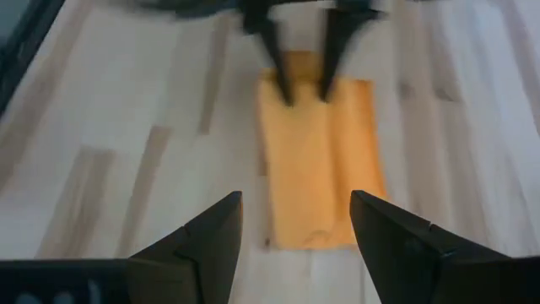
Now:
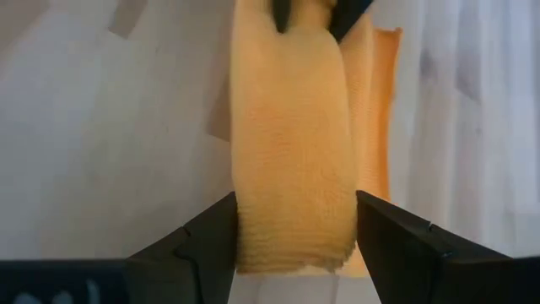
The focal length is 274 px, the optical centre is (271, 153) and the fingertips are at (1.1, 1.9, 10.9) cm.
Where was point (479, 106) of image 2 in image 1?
[461, 105]
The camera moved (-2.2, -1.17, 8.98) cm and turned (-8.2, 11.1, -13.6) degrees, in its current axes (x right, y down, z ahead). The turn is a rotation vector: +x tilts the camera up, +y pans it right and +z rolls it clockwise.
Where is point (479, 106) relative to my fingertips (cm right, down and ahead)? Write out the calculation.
In image 1: (461, 105)
Lens distortion: small
Corrected for the turn = (461, 105) rotated by (8.2, -11.1, 13.6) degrees = (404, 108)
Parallax in x = 404 − 479 = -75 px
Pixels from centre = 404 − 271 = 133 px
Depth = (focal length × move right − pixels from centre × move ahead) ÷ parallax = (274 × (-2.2) − 133 × 8.98) ÷ (-75) = (-602.8 − 1194.34) ÷ (-75) = -1797.14 ÷ (-75) = 24.0 cm
Right of the camera ≈ 18.5 cm
Down from the camera ≈ -4.1 cm
From the fingertips = (right, down, depth) − fingertips = (18.5, -4.1, 24.0) − (1.1, 1.9, 10.9) = (17.4, -6.0, 13.1) cm
Between the fingers? no
